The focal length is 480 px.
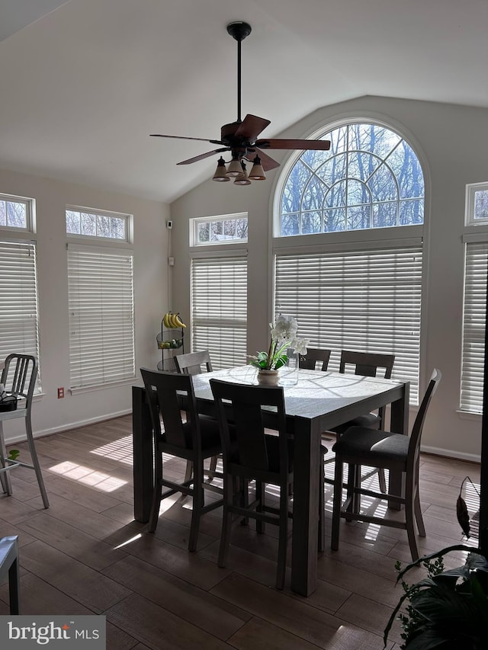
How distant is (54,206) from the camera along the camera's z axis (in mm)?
4984

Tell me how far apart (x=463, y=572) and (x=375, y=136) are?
4318 mm

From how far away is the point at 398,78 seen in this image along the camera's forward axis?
3.93 metres

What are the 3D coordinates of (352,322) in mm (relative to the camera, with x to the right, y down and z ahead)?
(1107, -23, 4930)

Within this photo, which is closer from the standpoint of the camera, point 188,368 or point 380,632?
point 380,632

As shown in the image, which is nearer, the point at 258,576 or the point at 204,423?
the point at 258,576

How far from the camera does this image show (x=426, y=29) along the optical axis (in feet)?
9.42

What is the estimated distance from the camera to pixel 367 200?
4.80 m

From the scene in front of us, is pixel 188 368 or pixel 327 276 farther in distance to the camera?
pixel 327 276

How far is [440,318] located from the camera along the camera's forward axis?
4.36 metres

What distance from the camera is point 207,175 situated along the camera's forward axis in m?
5.89

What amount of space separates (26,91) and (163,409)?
2719 millimetres

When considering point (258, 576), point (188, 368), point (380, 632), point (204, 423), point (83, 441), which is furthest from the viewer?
point (83, 441)

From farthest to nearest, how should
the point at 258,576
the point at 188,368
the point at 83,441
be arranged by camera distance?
the point at 83,441
the point at 188,368
the point at 258,576

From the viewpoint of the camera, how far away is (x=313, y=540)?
2.44 meters

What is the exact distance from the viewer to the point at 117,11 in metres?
3.14

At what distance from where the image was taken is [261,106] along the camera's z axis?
468 cm

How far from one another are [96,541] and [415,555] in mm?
1846

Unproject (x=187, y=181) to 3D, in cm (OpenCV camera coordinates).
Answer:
(-69, -174, 588)

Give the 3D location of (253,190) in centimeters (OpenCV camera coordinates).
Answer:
(11, -152, 549)

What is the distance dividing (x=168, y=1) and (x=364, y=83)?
6.41 feet

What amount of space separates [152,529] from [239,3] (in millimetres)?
3482

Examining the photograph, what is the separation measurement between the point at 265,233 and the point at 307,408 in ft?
10.4
